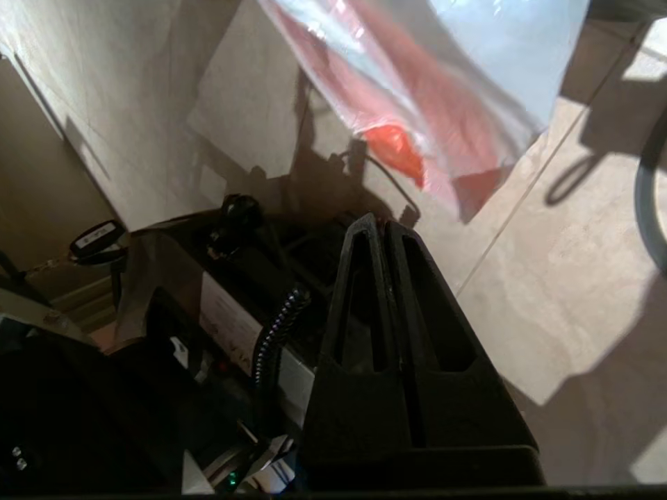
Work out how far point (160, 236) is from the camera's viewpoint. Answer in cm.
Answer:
About 48.0 centimeters.
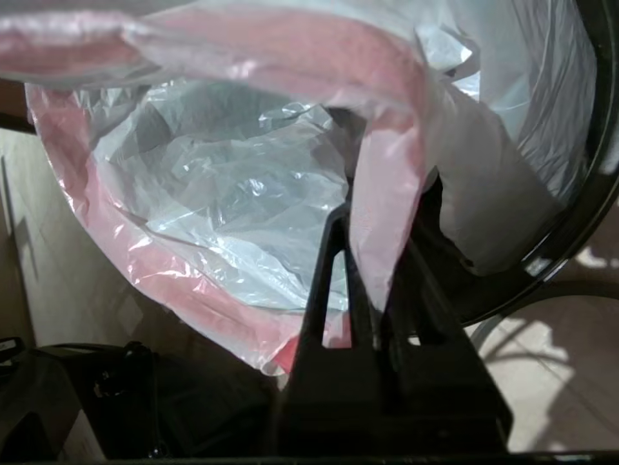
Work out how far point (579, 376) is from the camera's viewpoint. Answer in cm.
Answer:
About 37.2 centimeters.
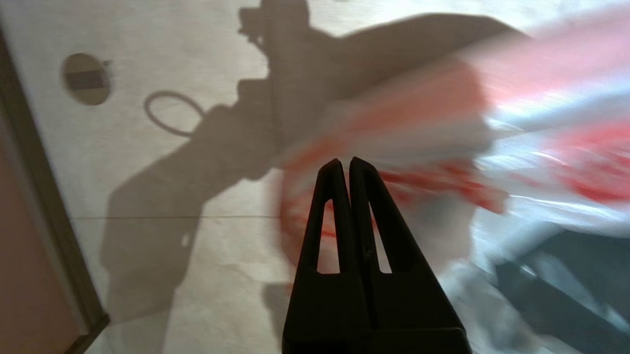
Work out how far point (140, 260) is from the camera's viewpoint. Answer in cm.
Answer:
About 48.1 centimeters.
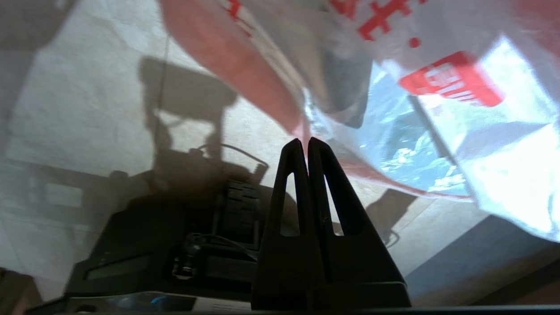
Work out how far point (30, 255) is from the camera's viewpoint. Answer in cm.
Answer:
About 71.4 centimeters.
